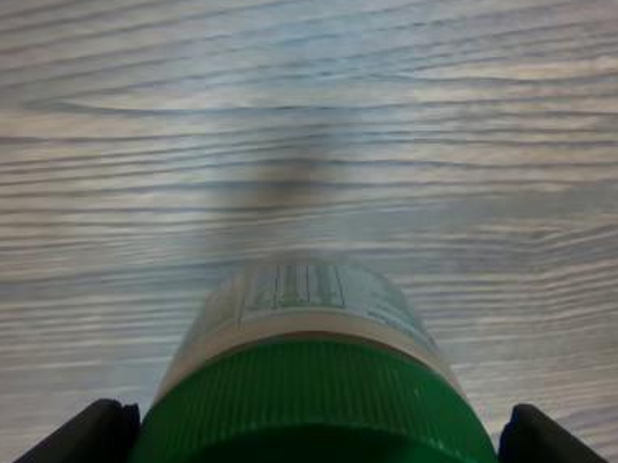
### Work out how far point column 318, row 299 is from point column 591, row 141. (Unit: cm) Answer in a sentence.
The distance from point column 318, row 299 to point column 591, row 141 is 19.0 cm.

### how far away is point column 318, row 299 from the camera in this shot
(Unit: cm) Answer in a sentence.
Seen from the camera, point column 318, row 299 lies at a depth of 9.7 cm.

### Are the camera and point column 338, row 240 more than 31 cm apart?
no

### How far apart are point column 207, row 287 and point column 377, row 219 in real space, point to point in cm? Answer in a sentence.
The vector from point column 207, row 287 to point column 377, row 219 has a length of 8.1 cm.

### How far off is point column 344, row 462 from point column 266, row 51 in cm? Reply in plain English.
Straight-line distance, point column 266, row 51 to point column 344, row 462: 18.7 cm.

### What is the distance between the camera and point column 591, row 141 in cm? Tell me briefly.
Point column 591, row 141 is at a depth of 23.2 cm.

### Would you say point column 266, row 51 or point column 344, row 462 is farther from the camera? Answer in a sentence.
In this photo, of point column 266, row 51 and point column 344, row 462, the more distant one is point column 266, row 51.

